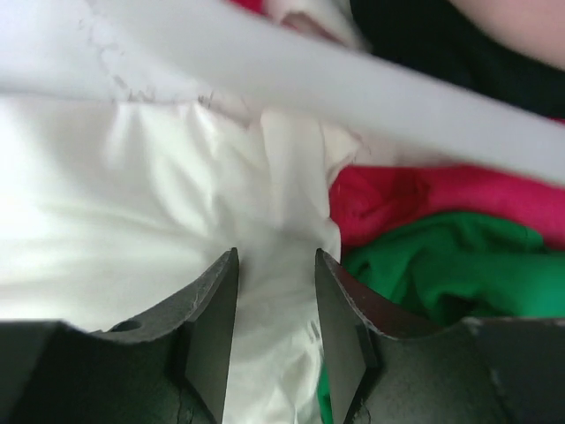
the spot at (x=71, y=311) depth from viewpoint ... 138 millimetres
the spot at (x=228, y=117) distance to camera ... 158 millimetres
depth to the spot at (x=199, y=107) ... 149 millimetres
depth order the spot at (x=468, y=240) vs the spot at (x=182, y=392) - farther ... the spot at (x=468, y=240)
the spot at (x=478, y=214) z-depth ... 161 millimetres
